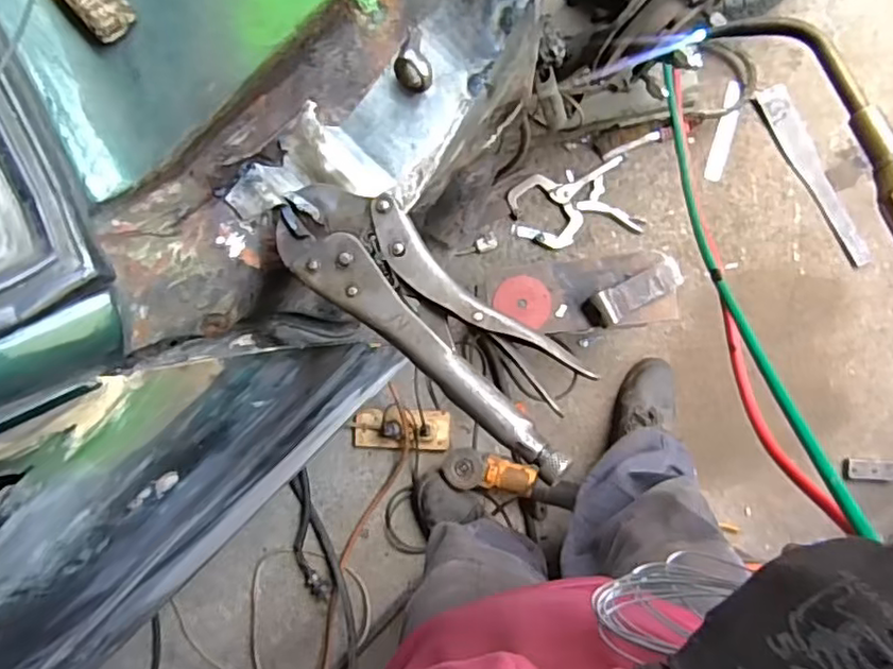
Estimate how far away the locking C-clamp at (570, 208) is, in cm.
136.1
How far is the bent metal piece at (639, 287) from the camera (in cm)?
109.5
